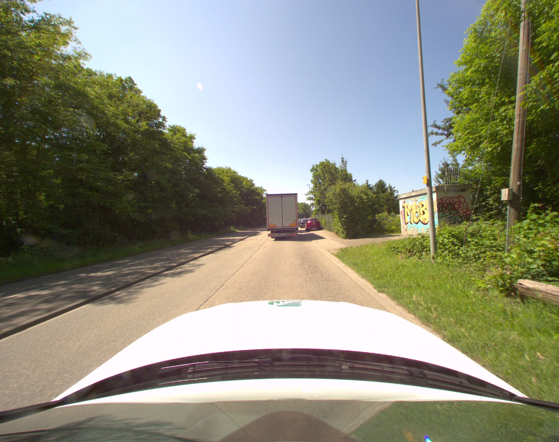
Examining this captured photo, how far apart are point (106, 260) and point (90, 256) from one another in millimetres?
678

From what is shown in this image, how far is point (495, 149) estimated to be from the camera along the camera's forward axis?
18.2 feet

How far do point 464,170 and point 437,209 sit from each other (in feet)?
14.3

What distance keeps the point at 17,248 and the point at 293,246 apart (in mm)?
14039

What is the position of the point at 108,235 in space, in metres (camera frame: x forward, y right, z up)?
(13.51, -10.82, -0.90)

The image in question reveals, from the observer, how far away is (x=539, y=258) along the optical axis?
3408mm

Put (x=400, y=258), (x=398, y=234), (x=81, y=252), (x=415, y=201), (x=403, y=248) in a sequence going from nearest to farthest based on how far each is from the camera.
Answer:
(x=400, y=258) < (x=403, y=248) < (x=81, y=252) < (x=415, y=201) < (x=398, y=234)

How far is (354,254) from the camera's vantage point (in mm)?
8215

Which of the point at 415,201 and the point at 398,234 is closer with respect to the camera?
the point at 415,201

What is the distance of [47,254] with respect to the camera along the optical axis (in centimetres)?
928

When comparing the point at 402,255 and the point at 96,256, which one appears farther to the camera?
the point at 96,256

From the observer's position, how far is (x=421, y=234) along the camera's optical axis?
6909 mm

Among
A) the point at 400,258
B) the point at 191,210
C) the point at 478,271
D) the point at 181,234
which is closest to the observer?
the point at 478,271

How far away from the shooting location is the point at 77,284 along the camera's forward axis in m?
6.31

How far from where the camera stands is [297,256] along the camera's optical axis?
29.6 feet

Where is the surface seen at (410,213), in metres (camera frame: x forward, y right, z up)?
(12.98, 8.15, 0.43)

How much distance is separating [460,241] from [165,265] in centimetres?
1015

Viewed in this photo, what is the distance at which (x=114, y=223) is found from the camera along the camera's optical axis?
15.9 m

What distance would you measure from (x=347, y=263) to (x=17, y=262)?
12.3 m

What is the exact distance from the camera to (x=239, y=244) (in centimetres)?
1693

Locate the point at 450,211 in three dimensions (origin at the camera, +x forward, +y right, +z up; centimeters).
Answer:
(1057, 863, 48)

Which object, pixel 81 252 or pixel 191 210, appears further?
pixel 191 210

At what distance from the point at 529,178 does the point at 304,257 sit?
9.32 m
